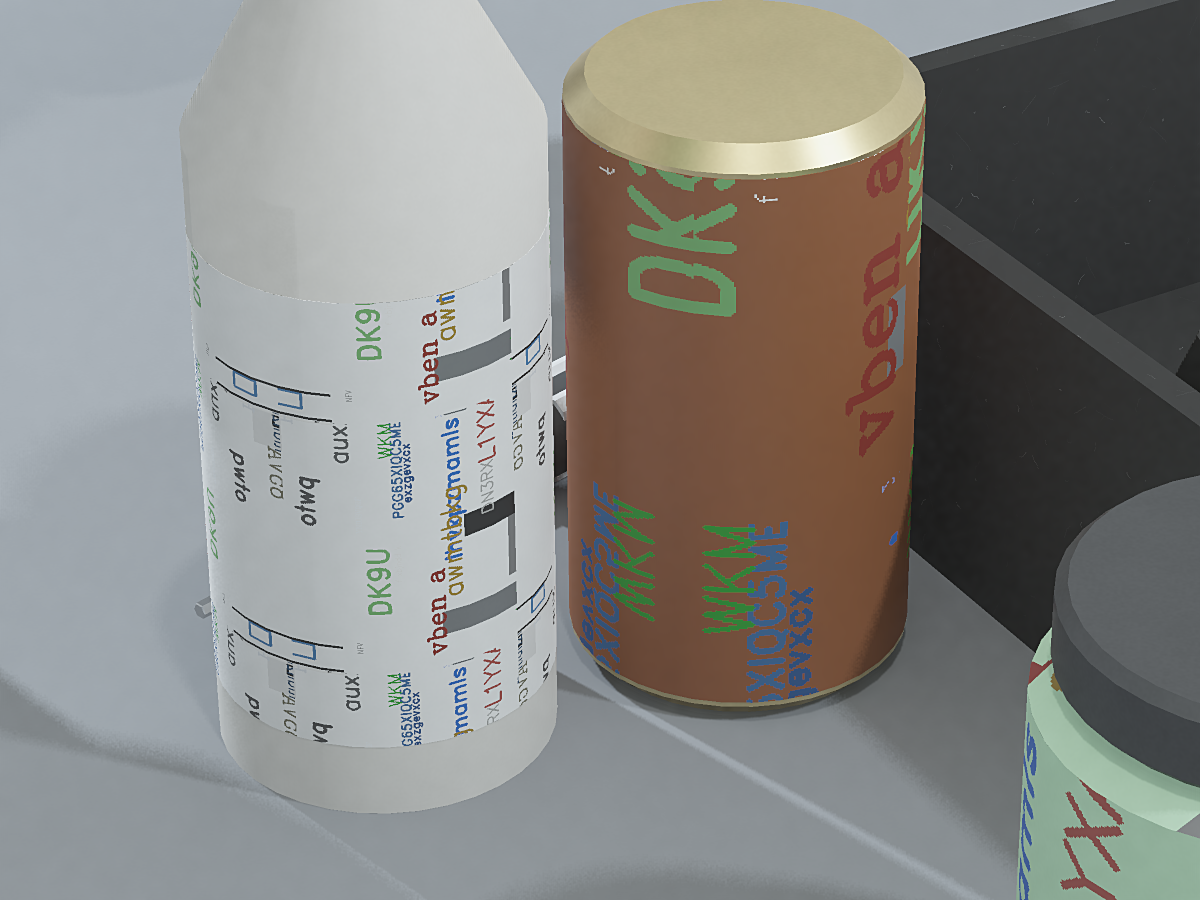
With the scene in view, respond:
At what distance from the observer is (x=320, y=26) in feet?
2.33

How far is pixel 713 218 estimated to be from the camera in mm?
743

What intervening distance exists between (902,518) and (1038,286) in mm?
51

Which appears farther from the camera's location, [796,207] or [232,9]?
[232,9]

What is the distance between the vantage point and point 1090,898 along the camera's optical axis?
641 mm

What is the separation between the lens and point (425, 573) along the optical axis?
75.1 cm

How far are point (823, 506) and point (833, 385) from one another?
26 mm

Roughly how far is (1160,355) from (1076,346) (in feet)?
0.45

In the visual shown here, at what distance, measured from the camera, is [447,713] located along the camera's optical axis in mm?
768

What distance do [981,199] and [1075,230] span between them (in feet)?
0.10

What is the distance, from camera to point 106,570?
0.85 metres

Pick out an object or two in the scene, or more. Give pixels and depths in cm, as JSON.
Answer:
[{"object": "can", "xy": [741, 349], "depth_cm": 75.7}]

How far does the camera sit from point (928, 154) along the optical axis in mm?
878

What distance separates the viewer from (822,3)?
1.07 m

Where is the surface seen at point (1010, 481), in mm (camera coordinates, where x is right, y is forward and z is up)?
(79, 810, -6)

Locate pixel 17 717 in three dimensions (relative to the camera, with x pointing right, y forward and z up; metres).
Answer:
(-0.111, 0.804, -0.051)

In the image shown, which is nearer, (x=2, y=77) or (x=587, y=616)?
(x=587, y=616)

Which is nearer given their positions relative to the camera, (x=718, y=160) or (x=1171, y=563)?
(x=1171, y=563)
